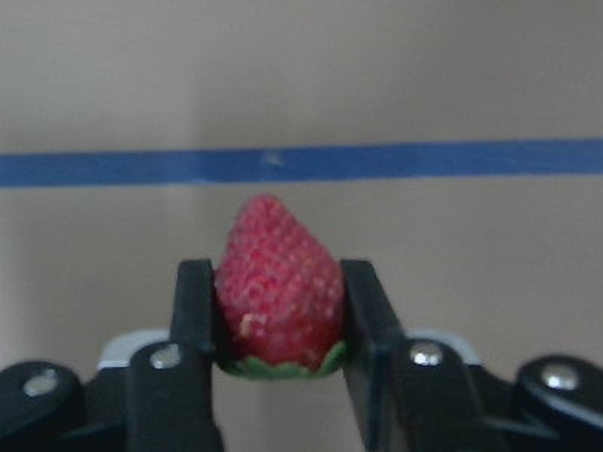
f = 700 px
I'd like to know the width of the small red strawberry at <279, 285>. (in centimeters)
Approx. 2.6 cm.
